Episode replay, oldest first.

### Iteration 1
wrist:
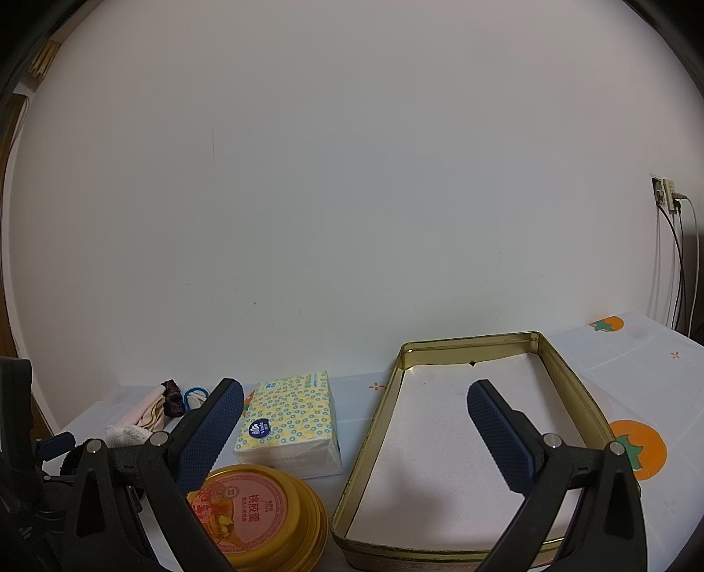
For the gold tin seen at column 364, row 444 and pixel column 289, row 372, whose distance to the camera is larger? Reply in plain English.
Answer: Of the gold tin seen at column 364, row 444 and pixel column 289, row 372, the one with the larger depth is pixel column 289, row 372.

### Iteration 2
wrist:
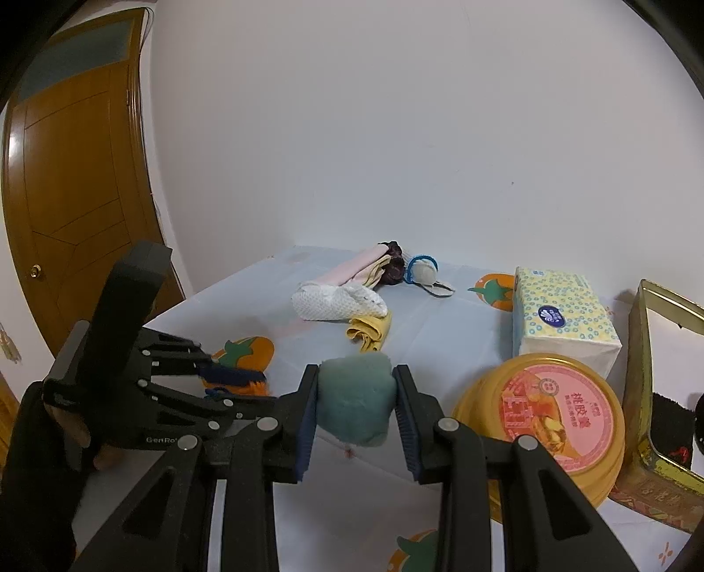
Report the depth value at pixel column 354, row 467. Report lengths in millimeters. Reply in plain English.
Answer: The camera sees pixel column 354, row 467 at a depth of 152 mm.
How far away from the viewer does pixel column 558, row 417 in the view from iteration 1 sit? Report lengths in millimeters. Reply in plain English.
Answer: Pixel column 558, row 417 in the view from iteration 1 lies at roughly 201 mm from the camera.

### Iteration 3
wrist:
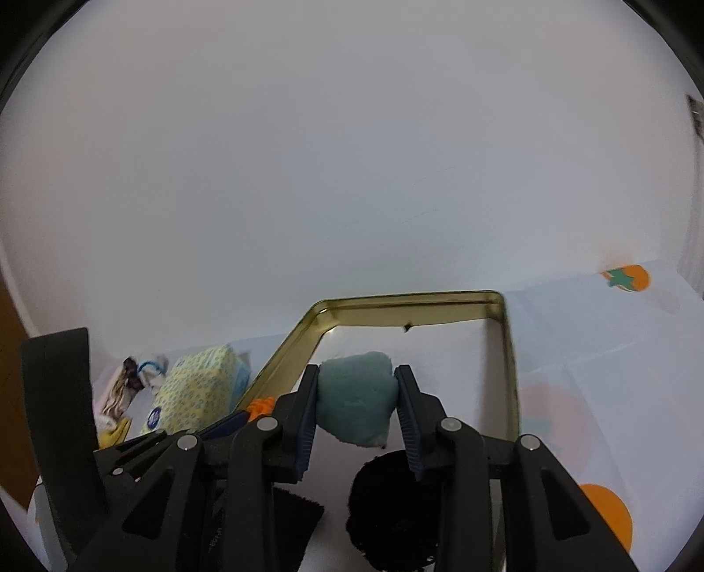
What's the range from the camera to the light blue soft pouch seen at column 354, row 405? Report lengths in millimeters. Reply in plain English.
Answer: From the viewpoint of this photo, the light blue soft pouch seen at column 354, row 405 is 99 mm away.
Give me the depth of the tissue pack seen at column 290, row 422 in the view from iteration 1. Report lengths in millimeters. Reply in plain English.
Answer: The tissue pack seen at column 290, row 422 in the view from iteration 1 appears at a camera distance of 221 mm.

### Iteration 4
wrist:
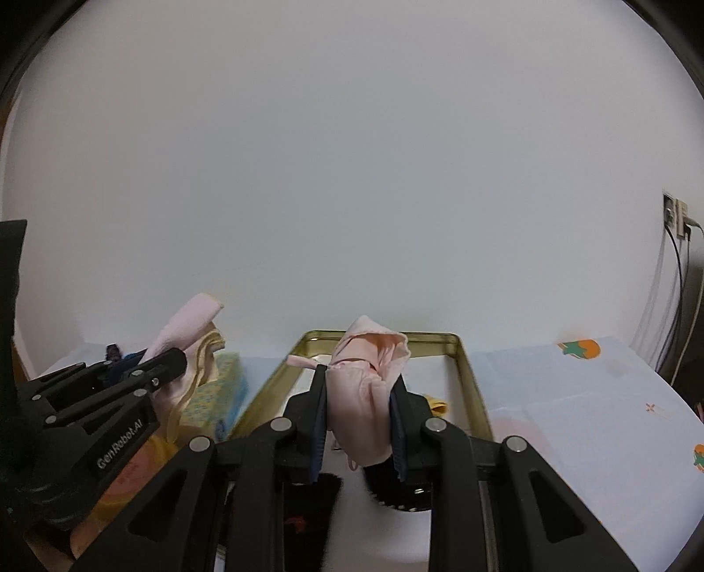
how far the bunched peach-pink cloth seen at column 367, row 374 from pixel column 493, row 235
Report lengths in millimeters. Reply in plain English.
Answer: The actual distance between the bunched peach-pink cloth seen at column 367, row 374 and pixel column 493, row 235 is close to 260 mm.
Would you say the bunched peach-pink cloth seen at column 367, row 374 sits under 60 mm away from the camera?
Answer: no
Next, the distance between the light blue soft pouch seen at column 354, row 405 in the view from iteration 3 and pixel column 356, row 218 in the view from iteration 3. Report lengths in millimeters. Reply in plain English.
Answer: Taking depth into account, the light blue soft pouch seen at column 354, row 405 in the view from iteration 3 and pixel column 356, row 218 in the view from iteration 3 are 198 mm apart.

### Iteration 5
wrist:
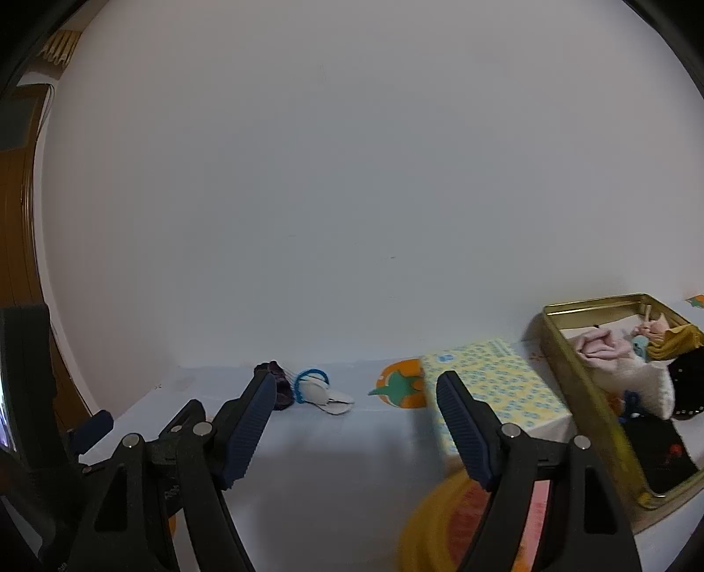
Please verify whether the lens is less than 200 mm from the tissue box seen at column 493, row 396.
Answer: yes
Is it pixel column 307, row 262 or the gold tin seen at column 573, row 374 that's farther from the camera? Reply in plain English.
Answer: Of pixel column 307, row 262 and the gold tin seen at column 573, row 374, the more remote from the camera is pixel column 307, row 262.
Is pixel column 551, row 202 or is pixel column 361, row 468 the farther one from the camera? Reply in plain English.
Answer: In this photo, of pixel column 551, row 202 and pixel column 361, row 468, the more distant one is pixel column 551, row 202.
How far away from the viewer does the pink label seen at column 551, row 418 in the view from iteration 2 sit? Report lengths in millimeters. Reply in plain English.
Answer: Seen from the camera, the pink label seen at column 551, row 418 in the view from iteration 2 lies at a depth of 99 mm.
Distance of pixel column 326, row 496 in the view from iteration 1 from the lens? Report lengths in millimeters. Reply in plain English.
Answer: The camera is separated from pixel column 326, row 496 in the view from iteration 1 by 189 mm.

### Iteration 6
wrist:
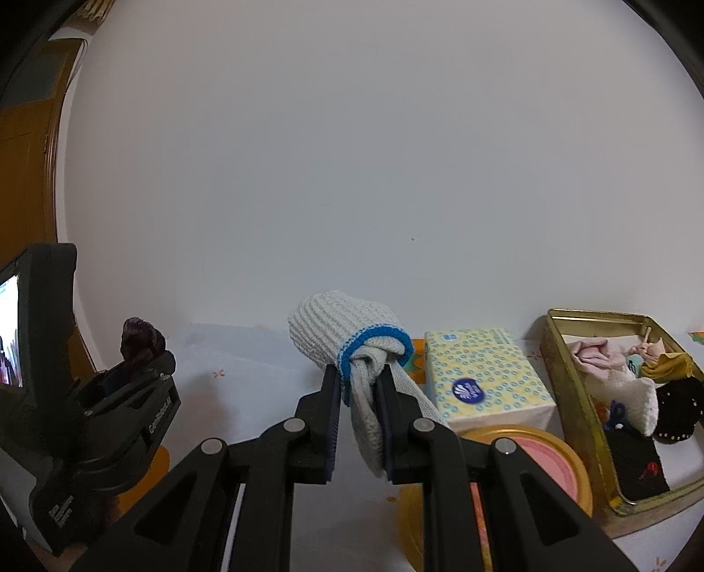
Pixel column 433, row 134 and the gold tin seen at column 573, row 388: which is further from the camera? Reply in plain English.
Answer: Between pixel column 433, row 134 and the gold tin seen at column 573, row 388, the one lying at greater depth is pixel column 433, row 134.
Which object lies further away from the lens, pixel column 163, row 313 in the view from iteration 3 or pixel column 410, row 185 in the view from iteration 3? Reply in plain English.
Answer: Of pixel column 163, row 313 in the view from iteration 3 and pixel column 410, row 185 in the view from iteration 3, the more distant from the viewpoint is pixel column 163, row 313 in the view from iteration 3.
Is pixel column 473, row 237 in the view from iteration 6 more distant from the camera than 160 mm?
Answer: yes
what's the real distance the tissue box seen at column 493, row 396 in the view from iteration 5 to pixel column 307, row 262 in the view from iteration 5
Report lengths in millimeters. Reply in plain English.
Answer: Going straight from the tissue box seen at column 493, row 396 in the view from iteration 5 to pixel column 307, row 262 in the view from iteration 5 covers 249 mm.
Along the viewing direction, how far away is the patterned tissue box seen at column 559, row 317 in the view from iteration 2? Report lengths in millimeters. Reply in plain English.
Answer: Measured from the camera, the patterned tissue box seen at column 559, row 317 in the view from iteration 2 is 161 mm away.
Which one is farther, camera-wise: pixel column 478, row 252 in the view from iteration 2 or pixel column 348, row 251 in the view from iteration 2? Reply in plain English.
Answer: Between pixel column 478, row 252 in the view from iteration 2 and pixel column 348, row 251 in the view from iteration 2, the greater distance from the camera belongs to pixel column 348, row 251 in the view from iteration 2.
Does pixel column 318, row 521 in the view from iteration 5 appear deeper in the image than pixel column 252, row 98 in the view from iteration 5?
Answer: no
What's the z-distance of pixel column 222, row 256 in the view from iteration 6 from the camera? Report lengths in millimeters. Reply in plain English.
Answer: Relative to the camera, pixel column 222, row 256 in the view from iteration 6 sits at a depth of 395 mm.
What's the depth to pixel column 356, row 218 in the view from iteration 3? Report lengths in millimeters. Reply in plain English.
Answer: The distance from the camera to pixel column 356, row 218 in the view from iteration 3 is 256 mm.
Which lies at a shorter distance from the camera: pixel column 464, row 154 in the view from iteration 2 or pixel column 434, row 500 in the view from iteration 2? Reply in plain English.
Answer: Weighing pixel column 464, row 154 in the view from iteration 2 against pixel column 434, row 500 in the view from iteration 2 for camera distance, the nearer is pixel column 434, row 500 in the view from iteration 2.
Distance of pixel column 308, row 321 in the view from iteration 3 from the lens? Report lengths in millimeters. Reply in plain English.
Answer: Measured from the camera, pixel column 308, row 321 in the view from iteration 3 is 295 mm away.
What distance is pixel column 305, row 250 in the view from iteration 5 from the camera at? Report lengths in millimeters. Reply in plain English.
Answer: Pixel column 305, row 250 in the view from iteration 5 sits 315 mm from the camera.
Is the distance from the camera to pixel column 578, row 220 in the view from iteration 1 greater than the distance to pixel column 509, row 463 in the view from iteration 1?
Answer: yes
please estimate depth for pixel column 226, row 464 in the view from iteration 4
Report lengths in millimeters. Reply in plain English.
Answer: The range from the camera to pixel column 226, row 464 in the view from iteration 4 is 62 mm.
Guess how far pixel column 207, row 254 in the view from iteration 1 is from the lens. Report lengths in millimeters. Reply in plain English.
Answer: From the lens, pixel column 207, row 254 in the view from iteration 1 is about 343 mm away.
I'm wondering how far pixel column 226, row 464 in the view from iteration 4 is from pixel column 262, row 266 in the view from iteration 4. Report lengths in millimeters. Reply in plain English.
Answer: A straight line from pixel column 262, row 266 in the view from iteration 4 to pixel column 226, row 464 in the view from iteration 4 would be 269 mm long.
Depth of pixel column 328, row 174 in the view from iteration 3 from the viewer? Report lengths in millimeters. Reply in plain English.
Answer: The range from the camera to pixel column 328, row 174 in the view from iteration 3 is 234 mm.
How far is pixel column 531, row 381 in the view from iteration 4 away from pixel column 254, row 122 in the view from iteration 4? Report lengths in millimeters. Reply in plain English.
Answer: The segment joining pixel column 531, row 381 in the view from iteration 4 and pixel column 254, row 122 in the view from iteration 4 has a length of 442 mm.
